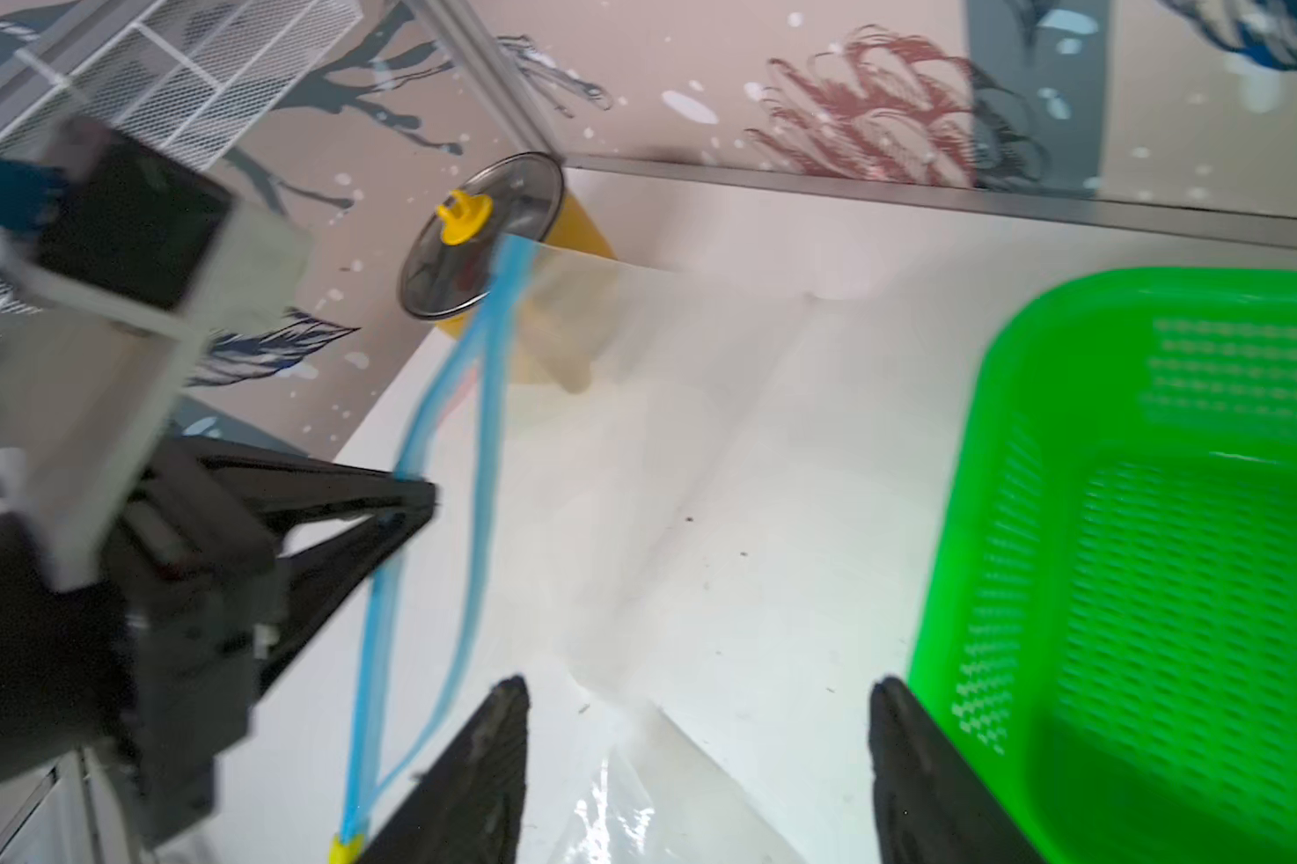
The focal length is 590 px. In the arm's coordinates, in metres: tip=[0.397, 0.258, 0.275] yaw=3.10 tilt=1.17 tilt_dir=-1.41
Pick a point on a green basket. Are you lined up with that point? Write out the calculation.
Green basket: pixel (1250, 499)
Where the gripper would land if it went straight down: (928, 816)
Offset right in the picture ≈ 0.175 m
Offset up in the picture ≈ 0.115 m
Picture right, in the arm's axes = (cos(yaw), sin(yaw)) = (cos(3.10), sin(3.10)) = (-0.999, 0.042)
Picture up, in the arm's axes = (-sin(yaw), cos(yaw)) = (-0.042, -0.999)
Move = offset right × picture right + offset up × picture up = 0.175 × (-0.999, 0.042) + 0.115 × (-0.042, -0.999) = (-0.180, -0.108) m
Target = tip + move = (0.397, 0.258) + (-0.180, -0.108) = (0.217, 0.150) m
Length of the move = √((-0.180)² + (-0.108)²) = 0.210 m
Lined up (within 0.02 m)? 0.210 ≥ 0.02, so no
